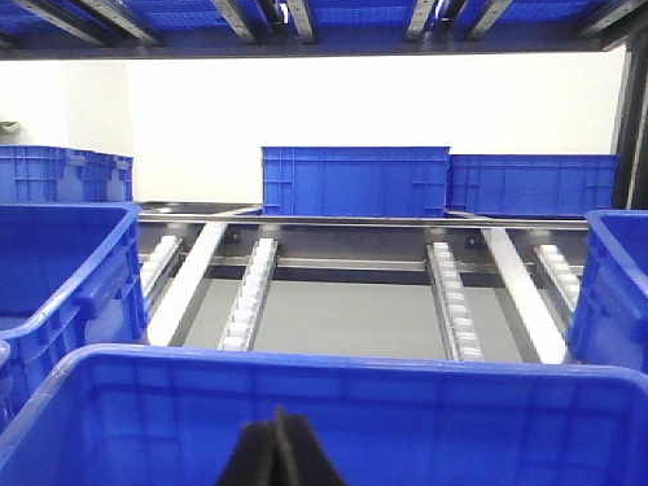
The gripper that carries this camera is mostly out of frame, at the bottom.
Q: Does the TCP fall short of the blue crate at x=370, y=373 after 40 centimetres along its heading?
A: Nope.
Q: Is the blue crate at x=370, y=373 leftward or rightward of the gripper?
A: right
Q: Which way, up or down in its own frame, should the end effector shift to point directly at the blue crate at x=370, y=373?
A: Down.
